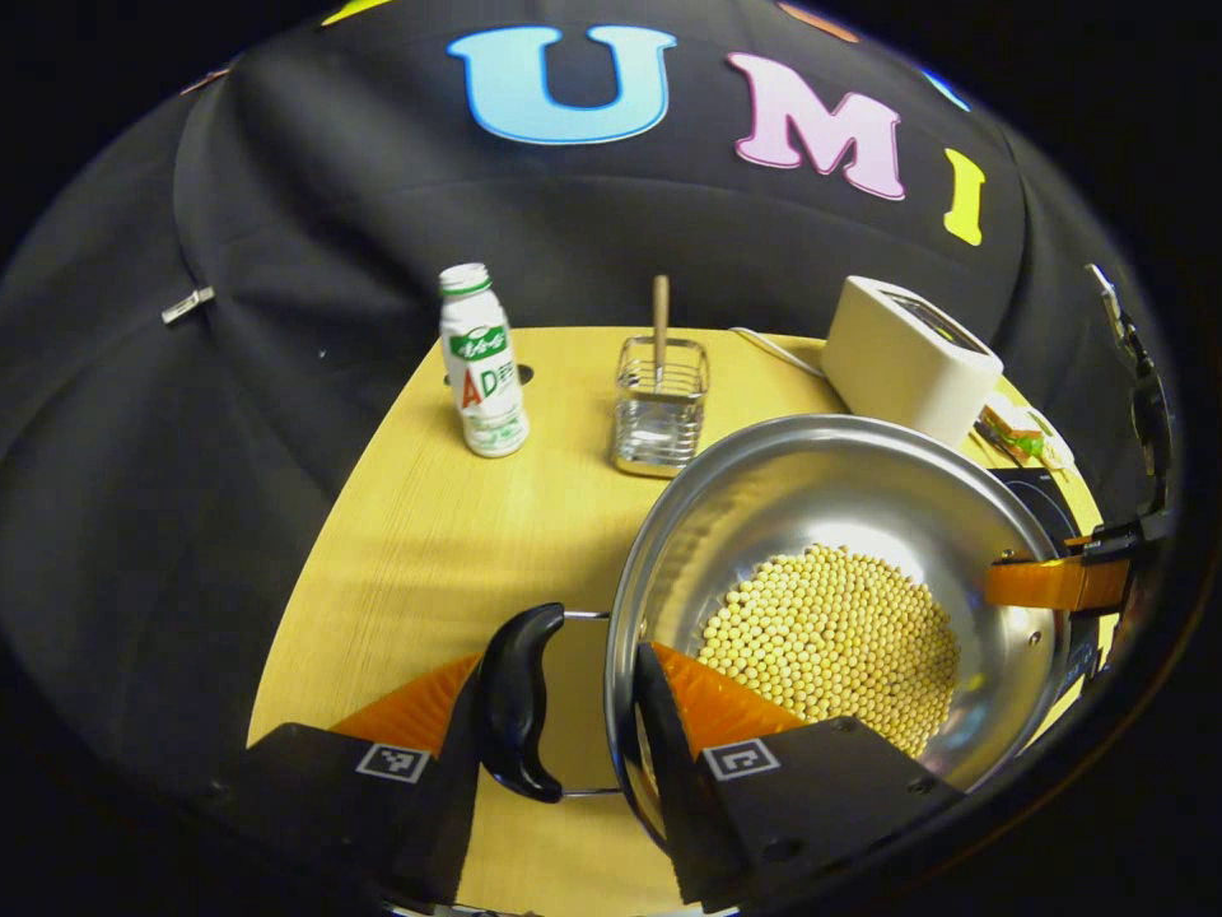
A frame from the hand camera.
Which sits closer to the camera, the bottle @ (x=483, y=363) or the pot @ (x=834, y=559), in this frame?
the pot
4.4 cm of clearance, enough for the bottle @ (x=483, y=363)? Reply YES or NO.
NO
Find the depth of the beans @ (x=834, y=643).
about 16 cm
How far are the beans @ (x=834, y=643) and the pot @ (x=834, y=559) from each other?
about 6 cm
